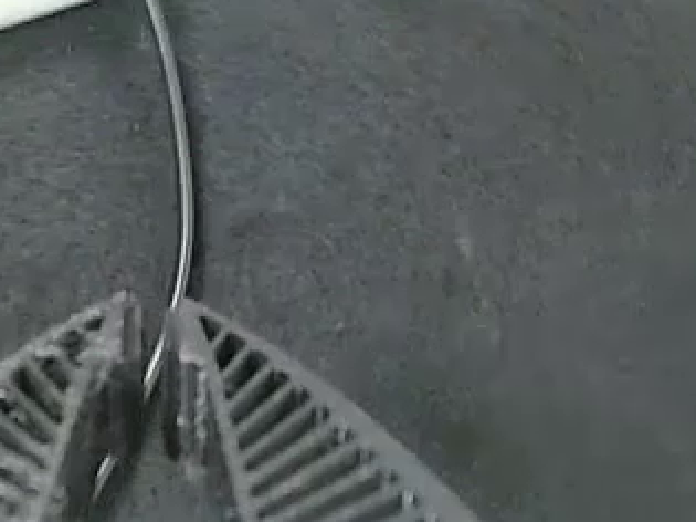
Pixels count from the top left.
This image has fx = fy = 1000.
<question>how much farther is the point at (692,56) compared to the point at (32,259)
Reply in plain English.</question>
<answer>By about 4.0 cm.</answer>
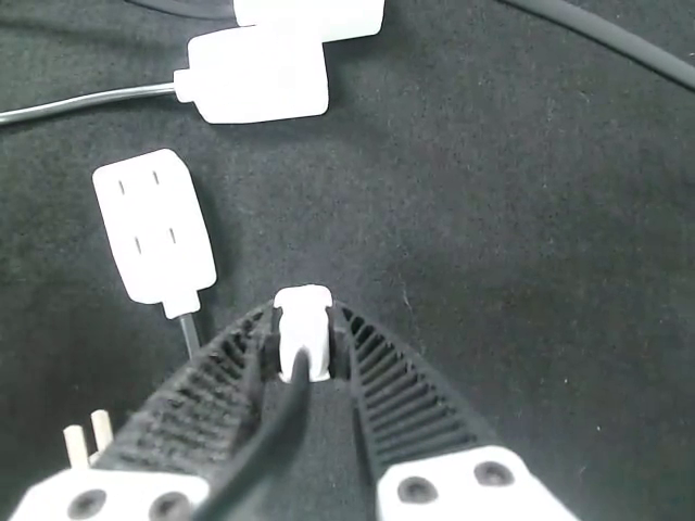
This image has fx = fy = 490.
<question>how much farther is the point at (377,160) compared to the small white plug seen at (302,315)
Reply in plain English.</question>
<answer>By about 6.4 cm.</answer>
